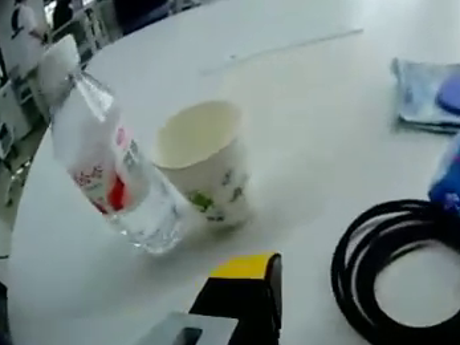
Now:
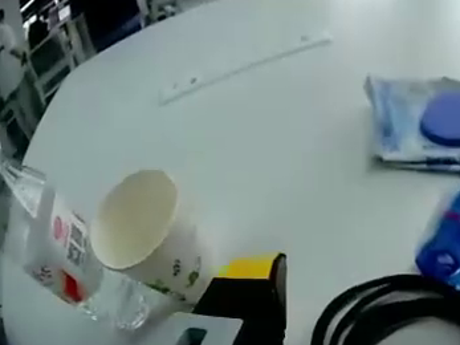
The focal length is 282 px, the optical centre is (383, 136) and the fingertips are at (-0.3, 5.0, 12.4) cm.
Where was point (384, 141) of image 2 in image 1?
[405, 107]
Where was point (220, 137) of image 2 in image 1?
[259, 101]
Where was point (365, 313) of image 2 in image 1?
[380, 238]
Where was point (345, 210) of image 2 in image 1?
[370, 157]
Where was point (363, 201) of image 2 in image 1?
[386, 151]
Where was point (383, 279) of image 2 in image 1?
[400, 203]
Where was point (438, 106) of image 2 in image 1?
[453, 85]
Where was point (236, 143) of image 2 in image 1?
[275, 106]
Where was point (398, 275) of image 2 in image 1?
[412, 200]
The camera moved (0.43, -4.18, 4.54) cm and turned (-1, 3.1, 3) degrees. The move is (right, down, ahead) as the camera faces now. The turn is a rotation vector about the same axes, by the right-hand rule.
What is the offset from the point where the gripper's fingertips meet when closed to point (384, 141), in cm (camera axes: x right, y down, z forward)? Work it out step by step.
In image 1: (405, 107)
Lens distortion: small
Without the rotation = (405, 107) rotated by (1, -3.1, -3) degrees = (388, 101)
Parallax in y = 101 - 141 = -40 px
Pixels from centre = 101 - 136 = -35 px
Depth = (focal length * move down - pixels from centre * move ahead) / parallax = (282 * (-4.18) - (-35) * 4.54) / (-40) = (-1178.76 - (-158.9)) / (-40) = -1019.86 / (-40) = 25.5 cm
Right of the camera = (x - centre x) * depth / focal length = (384 - 383) * 25.5 / 282 = 0.1 cm
Down from the camera = (y - centre y) * depth / focal length = (141 - 136) * 25.5 / 282 = 0.5 cm
Offset = (right, down, depth) - fingertips = (0.1, 0.5, 25.5) - (-0.3, 5.0, 12.4) = (0.4, -4.5, 13.1) cm
Between the fingers? no
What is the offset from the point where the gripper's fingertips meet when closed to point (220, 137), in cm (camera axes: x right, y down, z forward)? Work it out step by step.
In image 1: (259, 101)
Lens distortion: too large to triangulate
Depth ≈ 26.9 cm
Right of the camera ≈ -17.7 cm
Down from the camera ≈ 0.1 cm
Offset = (right, down, depth) - fingertips = (-17.7, 0.1, 26.9) - (-0.3, 5.0, 12.4) = (-17.4, -4.9, 14.5) cm
Between the fingers? no
